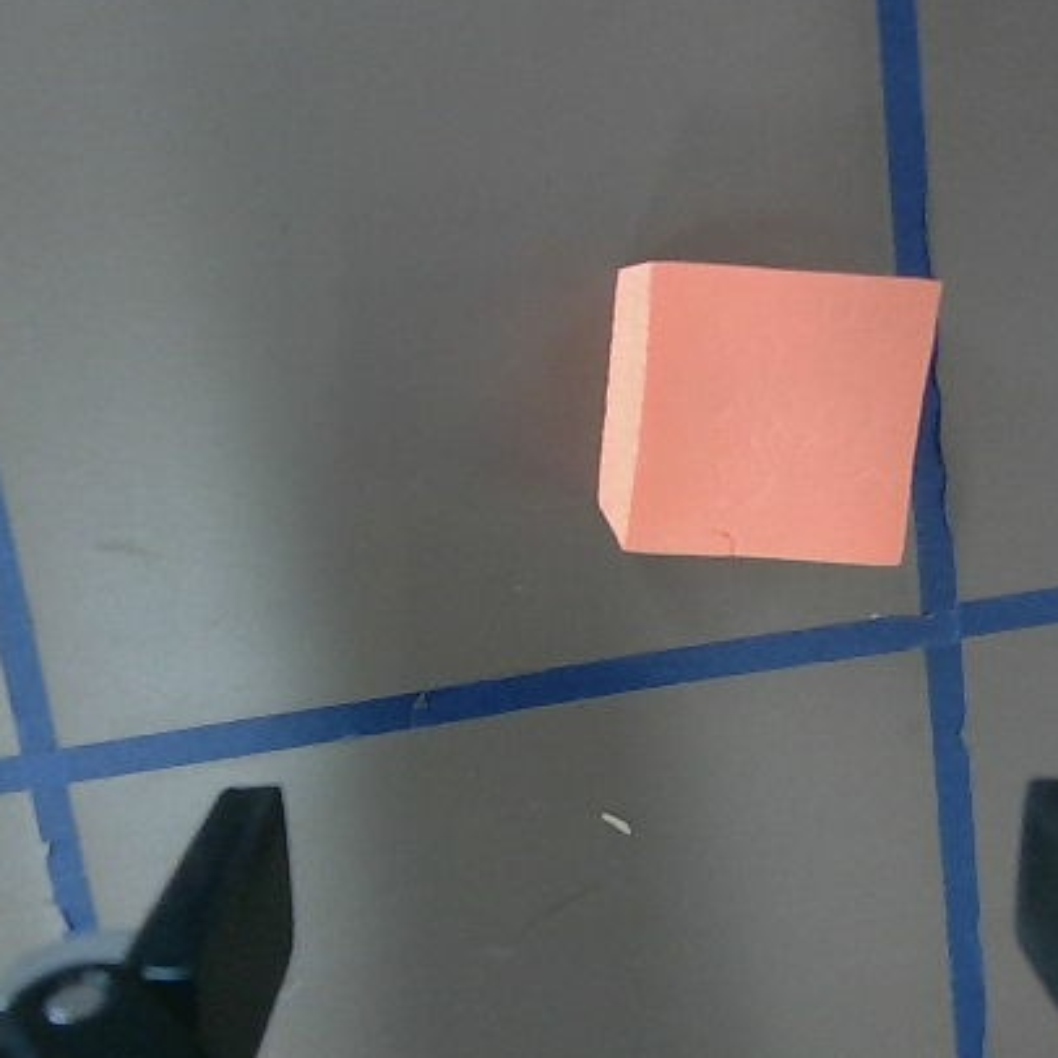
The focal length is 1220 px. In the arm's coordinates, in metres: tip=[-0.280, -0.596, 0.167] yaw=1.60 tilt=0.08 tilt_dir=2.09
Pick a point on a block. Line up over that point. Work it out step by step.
Block: at (764, 389)
Going straight down, the gripper lands at: (579, 564)
Error right in the image ≈ 0.036 m
Error up in the image ≈ 0.049 m
Image right, in the arm's axes = (cos(yaw), sin(yaw)) = (cos(1.60), sin(1.60)) = (-0.029, 1.000)
Image up, in the arm's axes = (-sin(yaw), cos(yaw)) = (-1.000, -0.029)
Move = error right × image right + error up × image up = 0.036 × (-0.029, 1.000) + 0.049 × (-1.000, -0.029) = (-0.050, 0.035) m
Target = tip + move = (-0.280, -0.596) + (-0.050, 0.035) = (-0.330, -0.561) m
Distance to move = √((-0.050)² + 0.035²) = 0.061 m
Lined up to begin with (within 0.02 m)? 0.061 ≥ 0.02, so no
